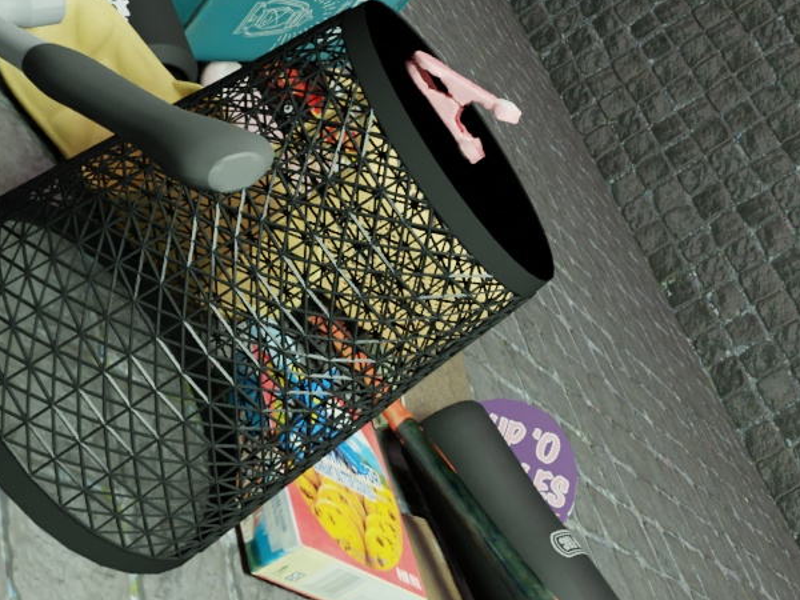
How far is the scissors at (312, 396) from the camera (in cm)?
76.4
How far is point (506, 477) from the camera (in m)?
0.947
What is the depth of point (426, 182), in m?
0.857
